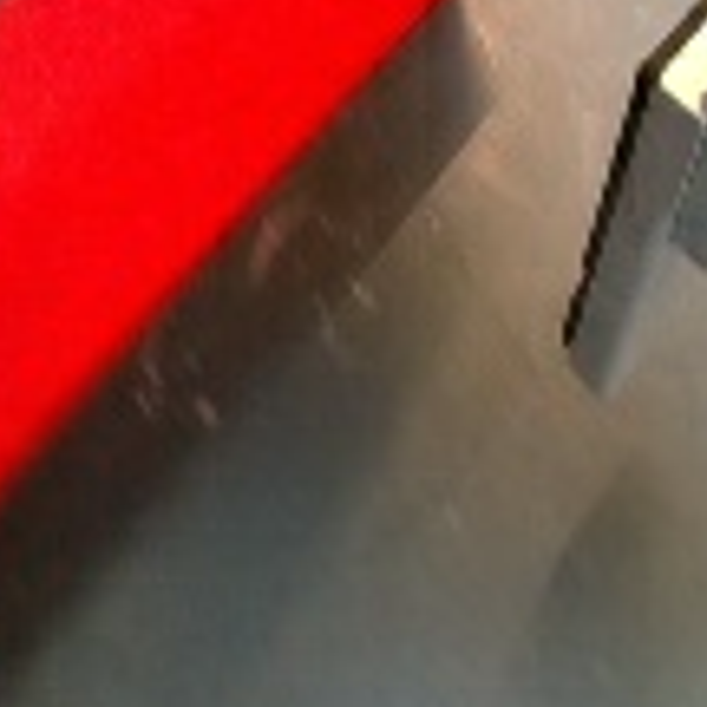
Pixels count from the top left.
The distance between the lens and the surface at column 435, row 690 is 131 mm.
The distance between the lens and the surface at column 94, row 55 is 125 mm.
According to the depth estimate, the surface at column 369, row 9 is 151 mm from the camera.
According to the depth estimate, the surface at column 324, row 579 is 136 mm from the camera.
